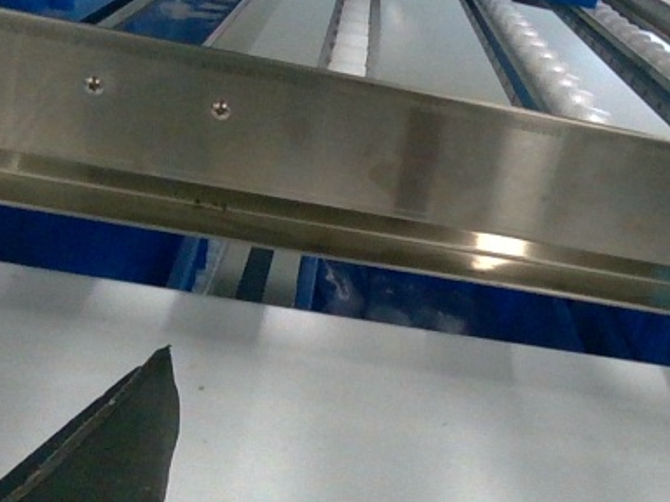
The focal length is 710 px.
Question: What is the distance between the camera and the shelf at (557,81)?
Answer: 19.5 inches

Question: Let me know the depth of the point at (105,358).
Answer: 15.7 inches

Question: How far does the camera sit from the point at (655,384)?
Answer: 17.5 inches

Question: Which one is more in the foreground, the point at (309,225) or the point at (562,6)?
Answer: the point at (309,225)

Question: Checking: how far is the point at (159,199) from my camera right now?
Answer: 14.5 inches

Question: i need the depth for the point at (0,436)
Answer: 14.0 inches

Question: What's the depth to the point at (37,474)?
Answer: 3.2 inches

